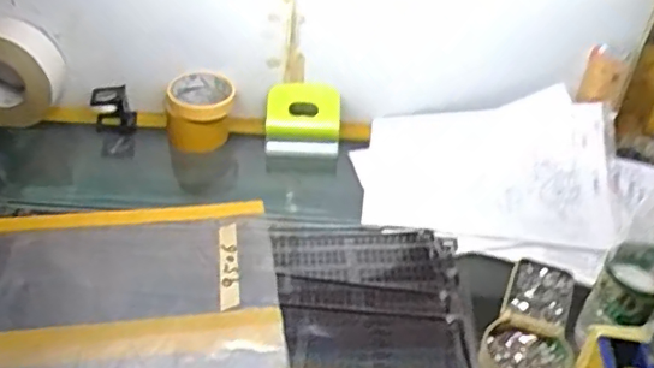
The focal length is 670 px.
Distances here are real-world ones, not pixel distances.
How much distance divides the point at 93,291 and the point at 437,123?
508 mm

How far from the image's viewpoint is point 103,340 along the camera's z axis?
67.6 centimetres

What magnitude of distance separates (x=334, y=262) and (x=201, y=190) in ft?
1.199

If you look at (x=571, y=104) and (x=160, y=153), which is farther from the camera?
(x=160, y=153)

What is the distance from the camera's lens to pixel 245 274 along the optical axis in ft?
2.462

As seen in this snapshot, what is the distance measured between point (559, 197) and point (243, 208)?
1.319ft

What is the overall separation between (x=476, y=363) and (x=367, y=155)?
1.156 feet

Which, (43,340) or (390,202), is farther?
(390,202)

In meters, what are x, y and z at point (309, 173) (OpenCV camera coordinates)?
(-0.026, -0.015, 1.007)

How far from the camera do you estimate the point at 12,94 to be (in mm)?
996

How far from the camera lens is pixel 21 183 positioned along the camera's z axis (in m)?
1.141

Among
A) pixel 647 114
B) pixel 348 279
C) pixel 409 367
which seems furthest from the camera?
pixel 647 114

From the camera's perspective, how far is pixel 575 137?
0.875 metres

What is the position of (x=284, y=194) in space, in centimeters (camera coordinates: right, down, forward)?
(-6.8, 1.6, 106.6)

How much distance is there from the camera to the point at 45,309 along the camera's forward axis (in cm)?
74.3

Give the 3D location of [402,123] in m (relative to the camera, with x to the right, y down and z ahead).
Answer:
(0.106, -0.086, 0.955)

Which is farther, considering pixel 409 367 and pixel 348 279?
pixel 348 279

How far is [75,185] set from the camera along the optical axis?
3.685ft

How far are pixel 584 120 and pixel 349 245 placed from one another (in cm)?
36.1

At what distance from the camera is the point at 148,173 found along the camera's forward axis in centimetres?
105.8

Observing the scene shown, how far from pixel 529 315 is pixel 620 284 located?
0.380ft

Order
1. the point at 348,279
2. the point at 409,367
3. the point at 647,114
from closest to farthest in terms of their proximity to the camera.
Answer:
the point at 409,367, the point at 348,279, the point at 647,114

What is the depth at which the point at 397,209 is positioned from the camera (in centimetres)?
84.4
